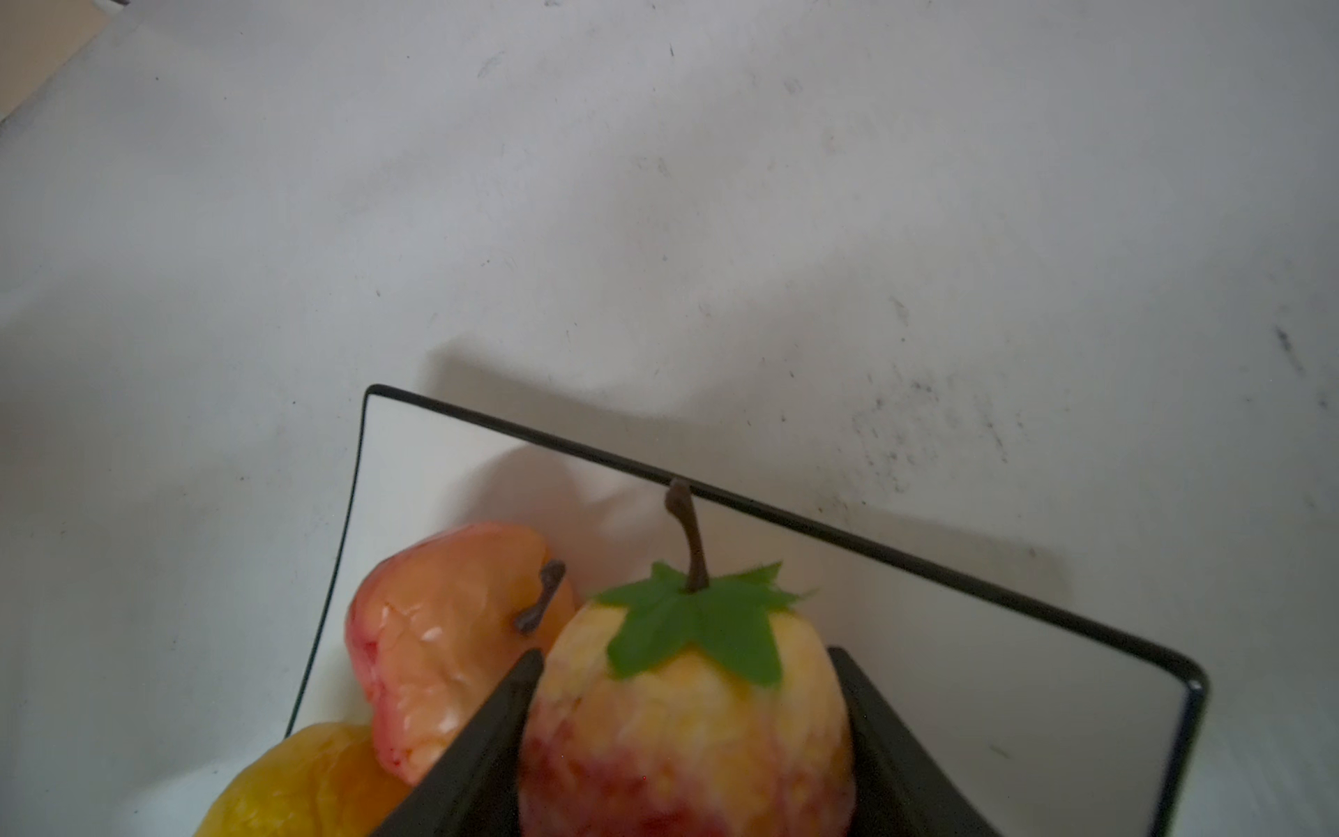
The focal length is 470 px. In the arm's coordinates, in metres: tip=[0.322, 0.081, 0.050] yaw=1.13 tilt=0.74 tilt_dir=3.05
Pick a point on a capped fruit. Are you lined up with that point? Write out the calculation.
Capped fruit: pixel (684, 724)
Spot straight below the gripper: (679, 676)
Offset right in the picture ≈ 0.010 m
Offset up in the picture ≈ 0.002 m
Picture right, in the arm's axes = (cos(yaw), sin(yaw)) = (cos(1.13), sin(1.13)) = (0.427, 0.904)
Picture up, in the arm's axes = (-sin(yaw), cos(yaw)) = (-0.904, 0.427)
Move = offset right * picture right + offset up * picture up = 0.010 * (0.427, 0.904) + 0.002 * (-0.904, 0.427) = (0.002, 0.010) m
Target = tip + move = (0.322, 0.081) + (0.002, 0.010) = (0.324, 0.091) m
Length of the move = sqrt(0.002^2 + 0.010^2) = 0.010 m
Lined up (within 0.02 m)? 0.010 < 0.02, so yes
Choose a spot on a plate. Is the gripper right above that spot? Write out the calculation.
Plate: pixel (999, 696)
Spot straight below the gripper: (679, 676)
Offset right in the picture ≈ 0.062 m
Offset up in the picture ≈ -0.005 m
Picture right, in the arm's axes = (cos(yaw), sin(yaw)) = (cos(1.13), sin(1.13)) = (0.427, 0.904)
Picture up, in the arm's axes = (-sin(yaw), cos(yaw)) = (-0.904, 0.427)
Move = offset right * picture right + offset up * picture up = 0.062 * (0.427, 0.904) + (-0.005) * (-0.904, 0.427) = (0.031, 0.054) m
Target = tip + move = (0.322, 0.081) + (0.031, 0.054) = (0.353, 0.135) m
Length of the move = sqrt(0.031^2 + 0.054^2) = 0.062 m
Lined up (within 0.02 m)? 0.062 >= 0.02, so no
